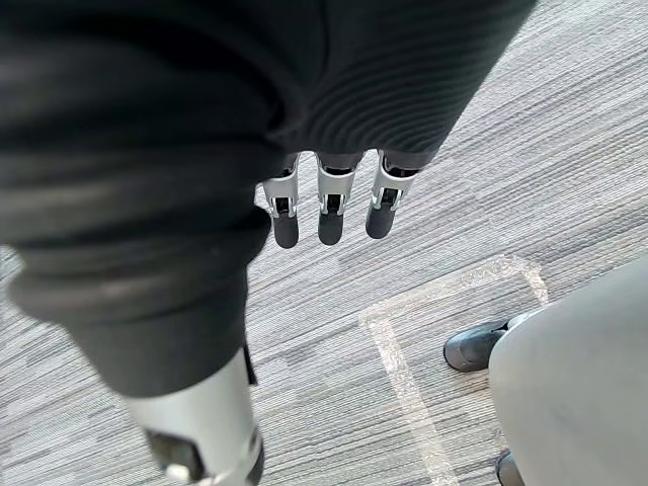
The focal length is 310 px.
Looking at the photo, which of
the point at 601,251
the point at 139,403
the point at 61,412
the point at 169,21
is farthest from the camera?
the point at 61,412

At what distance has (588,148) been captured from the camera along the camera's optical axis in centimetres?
51.3

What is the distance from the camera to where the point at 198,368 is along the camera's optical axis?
0.064 m

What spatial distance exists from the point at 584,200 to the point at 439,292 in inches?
11.01

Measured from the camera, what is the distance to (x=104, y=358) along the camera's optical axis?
58 mm

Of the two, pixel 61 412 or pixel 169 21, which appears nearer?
pixel 169 21

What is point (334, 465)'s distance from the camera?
1.914ft

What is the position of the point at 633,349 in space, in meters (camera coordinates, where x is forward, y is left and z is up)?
(0.121, -0.130, -0.038)

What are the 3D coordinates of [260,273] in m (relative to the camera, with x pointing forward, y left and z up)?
(0.686, 0.121, -0.042)

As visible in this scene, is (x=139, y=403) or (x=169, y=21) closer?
(x=169, y=21)

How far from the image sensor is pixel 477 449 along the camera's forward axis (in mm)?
511

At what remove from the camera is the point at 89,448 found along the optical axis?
798 millimetres

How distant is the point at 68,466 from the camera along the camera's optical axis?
2.688 feet

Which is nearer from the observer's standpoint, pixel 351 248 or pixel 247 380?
pixel 247 380

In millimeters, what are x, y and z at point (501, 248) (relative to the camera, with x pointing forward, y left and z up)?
(536, -329, 12)

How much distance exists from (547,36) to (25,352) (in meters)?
1.554

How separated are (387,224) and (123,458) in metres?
0.936

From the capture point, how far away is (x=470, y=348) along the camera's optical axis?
48.3 centimetres

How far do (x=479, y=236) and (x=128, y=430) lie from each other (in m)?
0.922

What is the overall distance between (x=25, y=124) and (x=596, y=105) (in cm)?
74.9

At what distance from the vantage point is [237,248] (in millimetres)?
58

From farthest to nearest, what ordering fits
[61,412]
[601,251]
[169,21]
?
[61,412], [601,251], [169,21]

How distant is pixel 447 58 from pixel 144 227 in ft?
0.201
